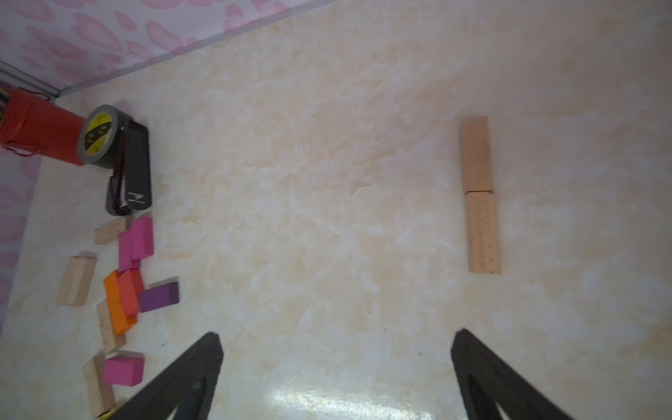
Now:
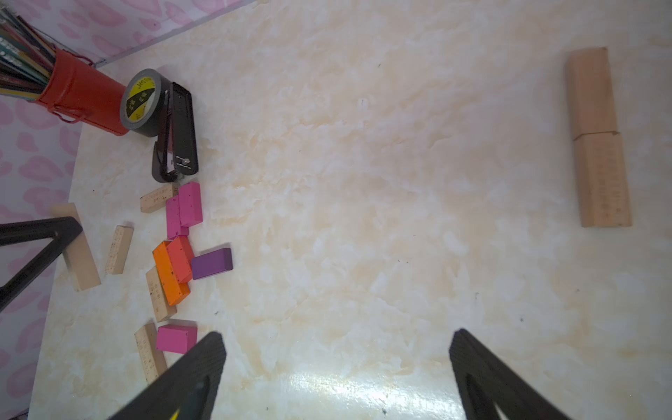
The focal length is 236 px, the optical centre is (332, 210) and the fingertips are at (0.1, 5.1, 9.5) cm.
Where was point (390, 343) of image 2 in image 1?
[313, 375]
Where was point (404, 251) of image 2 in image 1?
[327, 289]
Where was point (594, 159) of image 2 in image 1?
[475, 214]
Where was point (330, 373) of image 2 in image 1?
[261, 403]
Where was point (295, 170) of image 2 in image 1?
[238, 209]
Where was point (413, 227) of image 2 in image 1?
[336, 267]
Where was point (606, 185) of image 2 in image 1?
[483, 237]
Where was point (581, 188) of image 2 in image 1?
[467, 238]
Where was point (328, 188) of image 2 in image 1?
[266, 227]
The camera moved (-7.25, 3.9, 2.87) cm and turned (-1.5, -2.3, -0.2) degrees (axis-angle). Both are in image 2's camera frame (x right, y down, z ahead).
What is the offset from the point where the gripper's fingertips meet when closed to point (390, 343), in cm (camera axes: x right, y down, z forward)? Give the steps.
Same point in image 1: (313, 375)
Lens distortion: small
Without the rotation = (313, 375) rotated by (1.5, 2.3, 0.2) degrees = (322, 366)
Shift in x = 322 - 390 = -68 px
Pixels from centre = 322 - 332 = -10 px
Depth = (focal length * move right - pixels from centre * move ahead) / shift = (236 * (-7.25) - (-10) * 2.87) / (-68) = (-1711 - (-28.7)) / (-68) = -1682.3 / (-68) = 24.7 cm
Right of the camera: about 6.0 cm
Down from the camera: about 13.0 cm
Offset = (right, down, depth) - fingertips = (6.0, 13.0, 24.7) - (0.1, 5.1, 9.5) = (5.9, 7.9, 15.2) cm
Between the fingers? no
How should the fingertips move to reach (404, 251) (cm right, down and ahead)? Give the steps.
Same point in image 1: (327, 289)
Lens distortion: small
Without the rotation = (327, 289) rotated by (1.5, 2.3, 0.2) degrees = (336, 282)
Shift in x = 336 - 404 = -68 px
Pixels from centre = 336 - 332 = 4 px
Depth = (focal length * move right - pixels from centre * move ahead) / shift = (236 * (-7.25) - 4 * 2.87) / (-68) = (-1711 - 11.48) / (-68) = -1722.48 / (-68) = 25.3 cm
Right of the camera: about 7.6 cm
Down from the camera: about 4.1 cm
Offset = (right, down, depth) - fingertips = (7.6, 4.1, 25.3) - (0.1, 5.1, 9.5) = (7.5, -1.0, 15.8) cm
Between the fingers? no
